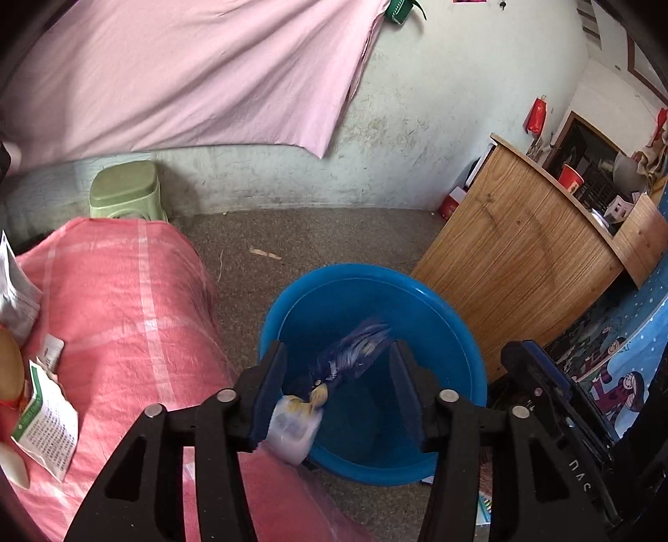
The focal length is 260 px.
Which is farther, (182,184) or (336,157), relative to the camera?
(336,157)

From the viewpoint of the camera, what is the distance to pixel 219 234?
36.39 inches

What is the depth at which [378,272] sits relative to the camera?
1.118ft

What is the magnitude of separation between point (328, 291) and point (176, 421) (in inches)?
10.08

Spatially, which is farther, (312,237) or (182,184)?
(312,237)

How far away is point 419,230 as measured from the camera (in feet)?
5.04

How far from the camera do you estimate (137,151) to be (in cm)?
58.1

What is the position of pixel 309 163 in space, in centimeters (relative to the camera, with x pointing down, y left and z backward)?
(-52.2, 11.1, -104.9)

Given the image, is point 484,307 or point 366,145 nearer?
point 484,307

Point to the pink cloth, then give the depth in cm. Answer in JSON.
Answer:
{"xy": [125, 300], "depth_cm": 14.0}

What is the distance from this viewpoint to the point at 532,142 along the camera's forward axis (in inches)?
70.19

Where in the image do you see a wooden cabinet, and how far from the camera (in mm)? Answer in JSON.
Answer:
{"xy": [522, 259], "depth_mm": 439}

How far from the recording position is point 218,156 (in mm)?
804

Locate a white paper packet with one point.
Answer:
(17, 292)

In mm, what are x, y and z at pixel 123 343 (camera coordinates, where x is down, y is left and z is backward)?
(40, 136, -120)

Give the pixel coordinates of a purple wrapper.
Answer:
(355, 350)

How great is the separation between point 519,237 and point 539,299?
0.464 feet

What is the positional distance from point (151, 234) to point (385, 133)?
1.20 metres

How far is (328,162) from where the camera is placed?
109.1 cm

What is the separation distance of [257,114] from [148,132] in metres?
0.39

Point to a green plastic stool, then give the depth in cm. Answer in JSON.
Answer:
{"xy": [125, 192], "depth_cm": 49.2}

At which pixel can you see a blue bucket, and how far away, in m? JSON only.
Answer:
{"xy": [443, 325], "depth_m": 0.329}

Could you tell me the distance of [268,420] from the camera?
80mm
